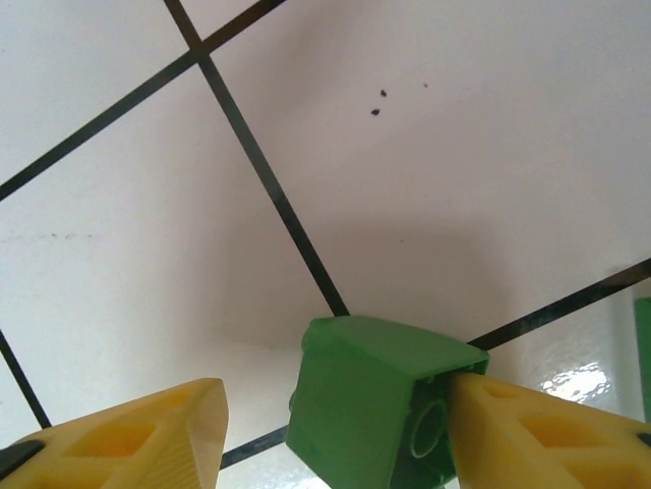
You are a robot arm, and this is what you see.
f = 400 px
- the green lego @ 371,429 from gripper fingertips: 0.02 metres.
